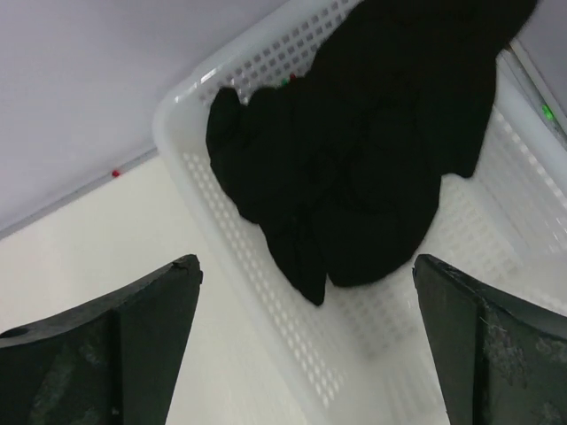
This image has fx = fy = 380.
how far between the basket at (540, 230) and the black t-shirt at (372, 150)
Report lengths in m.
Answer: 0.166
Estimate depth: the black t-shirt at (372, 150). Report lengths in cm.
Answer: 36.1
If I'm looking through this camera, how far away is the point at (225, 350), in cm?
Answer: 40.9
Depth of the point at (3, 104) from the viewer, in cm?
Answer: 34.7
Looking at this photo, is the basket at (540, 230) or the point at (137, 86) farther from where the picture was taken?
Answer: point at (137, 86)
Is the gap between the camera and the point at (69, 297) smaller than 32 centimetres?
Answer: no
